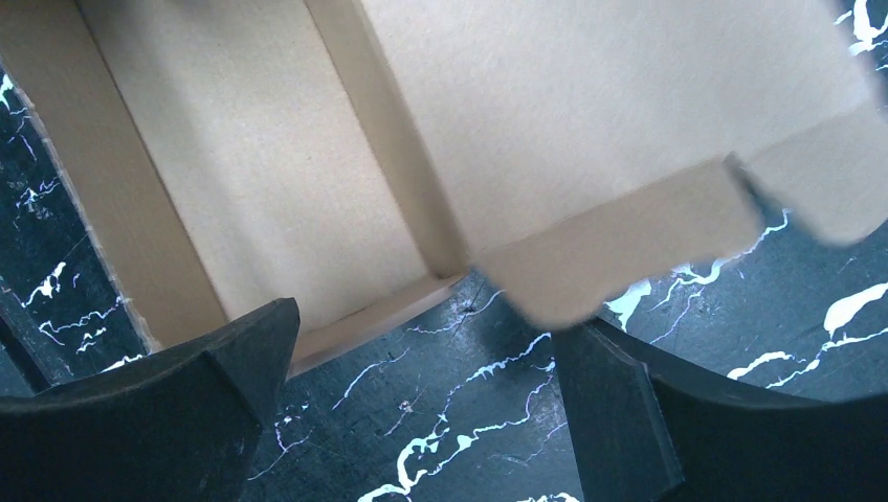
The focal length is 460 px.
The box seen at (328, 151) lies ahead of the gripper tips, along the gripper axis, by 8 cm.
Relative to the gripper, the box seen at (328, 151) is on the left.
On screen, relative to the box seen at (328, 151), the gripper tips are lower.
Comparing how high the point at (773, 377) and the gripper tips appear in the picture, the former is lower.
